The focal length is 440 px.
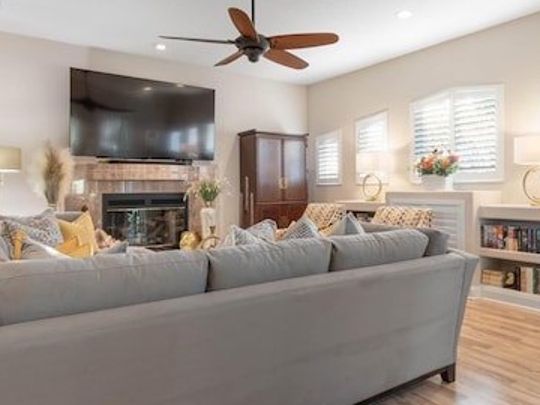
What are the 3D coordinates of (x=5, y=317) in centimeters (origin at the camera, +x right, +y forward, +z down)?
(-79, 149, 35)

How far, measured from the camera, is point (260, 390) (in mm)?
1856

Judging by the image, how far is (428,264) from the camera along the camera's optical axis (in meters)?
2.30

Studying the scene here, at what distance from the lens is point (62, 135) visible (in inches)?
220

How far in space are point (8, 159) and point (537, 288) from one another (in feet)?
17.1

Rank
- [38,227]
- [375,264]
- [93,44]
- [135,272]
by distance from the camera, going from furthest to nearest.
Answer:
[93,44] > [38,227] > [375,264] > [135,272]

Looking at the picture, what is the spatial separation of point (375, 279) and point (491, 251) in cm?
264

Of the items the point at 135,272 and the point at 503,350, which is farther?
the point at 503,350

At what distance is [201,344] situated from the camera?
5.56 feet

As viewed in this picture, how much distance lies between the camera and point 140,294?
166cm

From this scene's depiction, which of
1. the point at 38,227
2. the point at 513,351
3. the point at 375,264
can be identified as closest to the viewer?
the point at 375,264

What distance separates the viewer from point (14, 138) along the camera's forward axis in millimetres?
5333

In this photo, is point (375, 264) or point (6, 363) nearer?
point (6, 363)

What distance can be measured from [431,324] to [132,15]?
4002mm

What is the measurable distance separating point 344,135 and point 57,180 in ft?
12.6

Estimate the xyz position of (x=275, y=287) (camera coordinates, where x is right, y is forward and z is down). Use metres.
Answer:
(0.03, 1.86, 0.35)

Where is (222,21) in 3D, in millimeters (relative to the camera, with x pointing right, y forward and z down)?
(-457, 4490, -1847)

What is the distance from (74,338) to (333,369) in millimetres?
1117

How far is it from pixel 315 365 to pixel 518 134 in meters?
3.57

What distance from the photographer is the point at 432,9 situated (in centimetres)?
400

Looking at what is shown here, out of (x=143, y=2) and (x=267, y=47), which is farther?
(x=143, y=2)

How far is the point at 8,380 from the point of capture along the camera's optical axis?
1421 millimetres

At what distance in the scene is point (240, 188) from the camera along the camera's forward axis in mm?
6740
